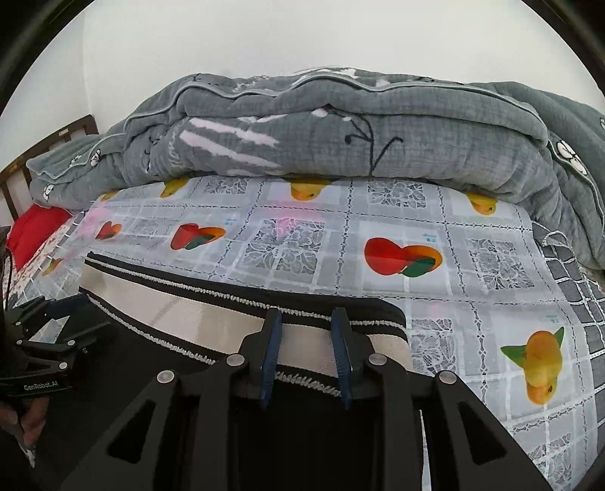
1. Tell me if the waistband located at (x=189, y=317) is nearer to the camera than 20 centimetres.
yes
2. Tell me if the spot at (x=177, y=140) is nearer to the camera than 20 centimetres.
no
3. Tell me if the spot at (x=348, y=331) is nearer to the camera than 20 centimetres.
yes
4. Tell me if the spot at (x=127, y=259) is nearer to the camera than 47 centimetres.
yes
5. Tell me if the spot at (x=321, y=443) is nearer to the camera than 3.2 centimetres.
no
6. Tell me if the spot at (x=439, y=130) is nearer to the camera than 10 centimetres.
no
